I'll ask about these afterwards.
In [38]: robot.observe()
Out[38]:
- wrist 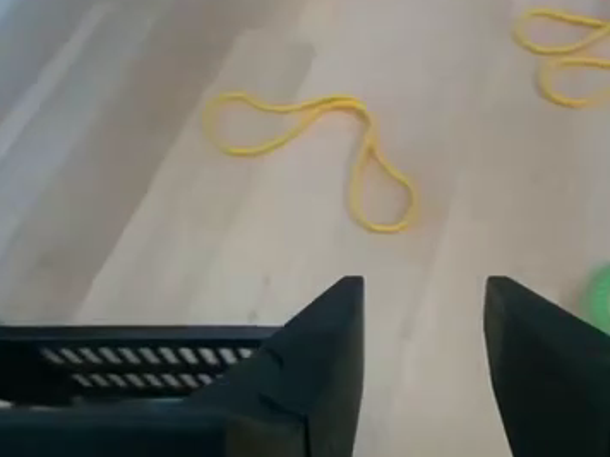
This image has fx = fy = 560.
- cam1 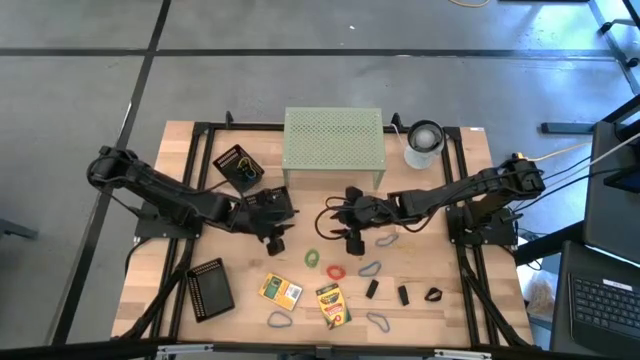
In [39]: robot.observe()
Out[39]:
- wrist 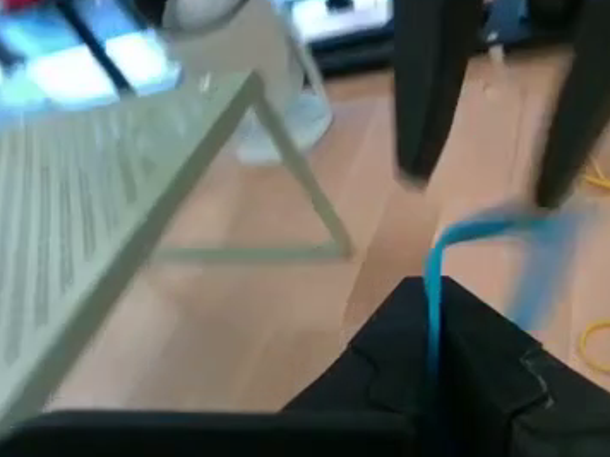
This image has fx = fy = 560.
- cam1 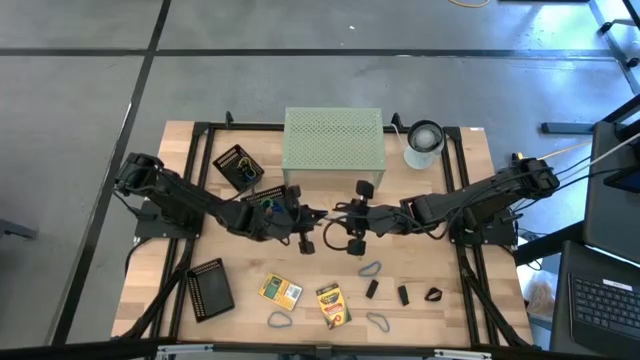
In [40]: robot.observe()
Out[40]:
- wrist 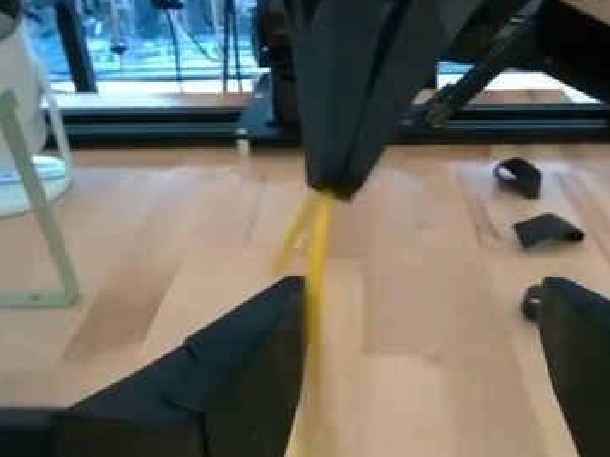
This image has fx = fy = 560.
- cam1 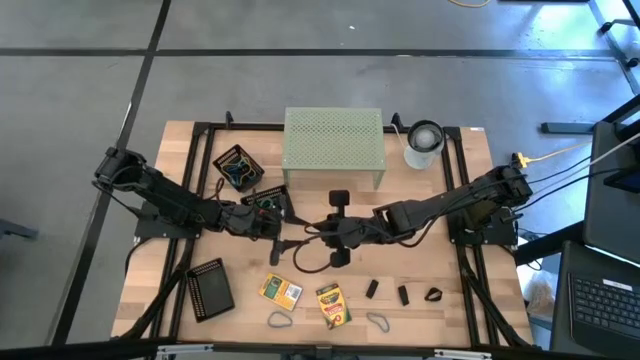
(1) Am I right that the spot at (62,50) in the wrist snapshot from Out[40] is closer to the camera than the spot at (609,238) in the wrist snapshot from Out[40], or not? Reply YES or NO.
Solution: NO
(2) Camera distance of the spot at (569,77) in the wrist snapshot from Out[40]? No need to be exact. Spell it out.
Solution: One hundred sixty-five millimetres
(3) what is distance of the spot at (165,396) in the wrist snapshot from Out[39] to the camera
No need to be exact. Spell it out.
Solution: Three hundred eighty-three millimetres
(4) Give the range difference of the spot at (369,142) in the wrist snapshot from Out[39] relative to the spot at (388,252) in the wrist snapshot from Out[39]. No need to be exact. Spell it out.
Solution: One hundred five millimetres
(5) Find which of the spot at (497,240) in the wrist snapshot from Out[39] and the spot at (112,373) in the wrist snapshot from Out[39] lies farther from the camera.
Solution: The spot at (112,373) in the wrist snapshot from Out[39]
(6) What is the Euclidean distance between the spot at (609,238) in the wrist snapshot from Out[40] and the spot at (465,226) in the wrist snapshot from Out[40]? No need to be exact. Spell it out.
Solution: One hundred seventeen millimetres
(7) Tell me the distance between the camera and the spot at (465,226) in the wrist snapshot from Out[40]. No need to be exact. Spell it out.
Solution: Four hundred fifty-five millimetres
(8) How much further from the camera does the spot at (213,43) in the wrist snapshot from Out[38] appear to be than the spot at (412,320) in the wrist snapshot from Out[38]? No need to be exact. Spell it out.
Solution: Eighty-one millimetres
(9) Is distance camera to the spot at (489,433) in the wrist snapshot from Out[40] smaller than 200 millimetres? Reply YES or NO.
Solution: NO
